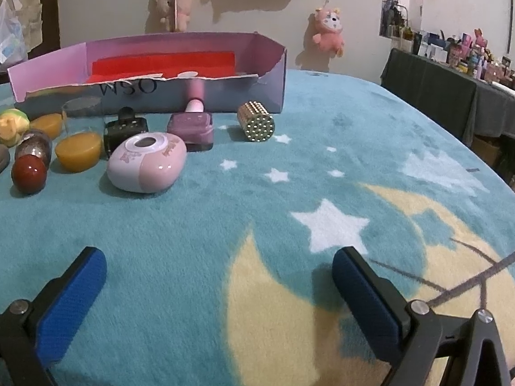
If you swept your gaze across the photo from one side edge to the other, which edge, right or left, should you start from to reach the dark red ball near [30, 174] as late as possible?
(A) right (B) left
(A) right
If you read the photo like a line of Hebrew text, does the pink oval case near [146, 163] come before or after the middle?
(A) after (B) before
(A) after
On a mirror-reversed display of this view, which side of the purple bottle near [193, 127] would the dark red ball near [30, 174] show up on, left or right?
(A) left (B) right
(B) right
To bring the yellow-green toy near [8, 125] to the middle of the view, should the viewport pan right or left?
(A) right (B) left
(B) left
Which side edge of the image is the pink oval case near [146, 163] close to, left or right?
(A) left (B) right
(A) left
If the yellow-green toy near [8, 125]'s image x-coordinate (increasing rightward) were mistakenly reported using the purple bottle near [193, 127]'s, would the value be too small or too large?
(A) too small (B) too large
(B) too large
